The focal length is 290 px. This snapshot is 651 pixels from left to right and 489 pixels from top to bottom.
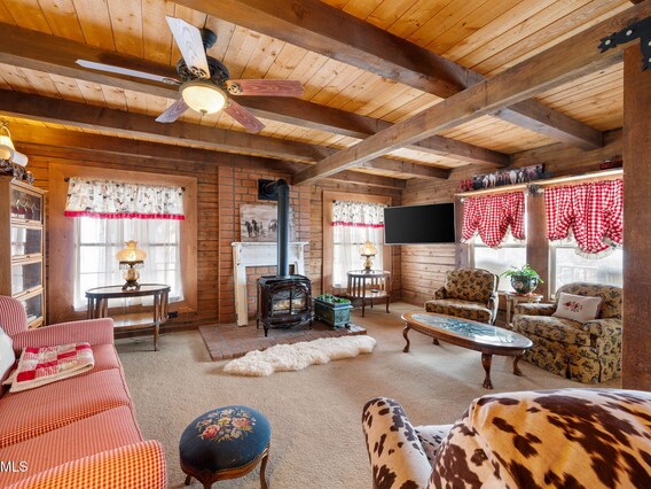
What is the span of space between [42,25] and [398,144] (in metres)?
2.69

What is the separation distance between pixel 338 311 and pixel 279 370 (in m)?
1.46

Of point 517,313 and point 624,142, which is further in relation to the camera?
point 517,313

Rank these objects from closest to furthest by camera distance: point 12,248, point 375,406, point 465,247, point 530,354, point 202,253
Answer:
1. point 375,406
2. point 12,248
3. point 530,354
4. point 202,253
5. point 465,247

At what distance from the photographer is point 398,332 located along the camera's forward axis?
4.16m

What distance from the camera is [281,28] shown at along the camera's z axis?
1426 millimetres

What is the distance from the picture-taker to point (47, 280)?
3.33 meters

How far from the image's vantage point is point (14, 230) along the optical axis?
8.04 ft

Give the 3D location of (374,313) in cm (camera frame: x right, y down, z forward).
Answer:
(85, 124, 521)

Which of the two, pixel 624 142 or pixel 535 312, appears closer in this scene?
pixel 624 142

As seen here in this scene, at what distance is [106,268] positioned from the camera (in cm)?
363

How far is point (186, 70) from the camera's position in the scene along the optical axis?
172 centimetres

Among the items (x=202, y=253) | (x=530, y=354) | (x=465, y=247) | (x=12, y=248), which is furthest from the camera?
(x=465, y=247)

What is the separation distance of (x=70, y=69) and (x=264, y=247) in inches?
123

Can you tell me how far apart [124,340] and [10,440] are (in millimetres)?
2818

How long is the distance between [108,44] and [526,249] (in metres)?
5.08

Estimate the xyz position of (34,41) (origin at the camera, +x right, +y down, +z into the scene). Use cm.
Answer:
(-176, -122, 166)

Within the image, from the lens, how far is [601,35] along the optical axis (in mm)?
1506

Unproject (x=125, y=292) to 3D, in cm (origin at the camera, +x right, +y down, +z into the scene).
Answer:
(-231, 55, 322)

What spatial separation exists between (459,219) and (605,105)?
2.51 m

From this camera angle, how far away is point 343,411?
2208 millimetres

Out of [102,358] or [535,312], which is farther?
[535,312]

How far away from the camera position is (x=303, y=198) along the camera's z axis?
5006mm
